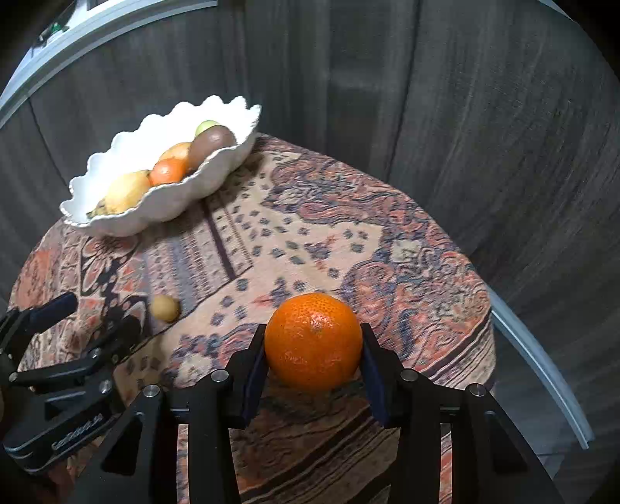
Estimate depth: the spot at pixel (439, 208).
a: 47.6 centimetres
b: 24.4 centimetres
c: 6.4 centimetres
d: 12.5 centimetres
b: 24.4 centimetres
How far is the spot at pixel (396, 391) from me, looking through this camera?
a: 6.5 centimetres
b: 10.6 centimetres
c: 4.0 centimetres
a: 6.5 centimetres
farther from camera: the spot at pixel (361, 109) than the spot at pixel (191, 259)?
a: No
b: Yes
b: Yes
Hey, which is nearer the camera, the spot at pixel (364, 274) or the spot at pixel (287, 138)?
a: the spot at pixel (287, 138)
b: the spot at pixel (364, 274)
b: the spot at pixel (364, 274)
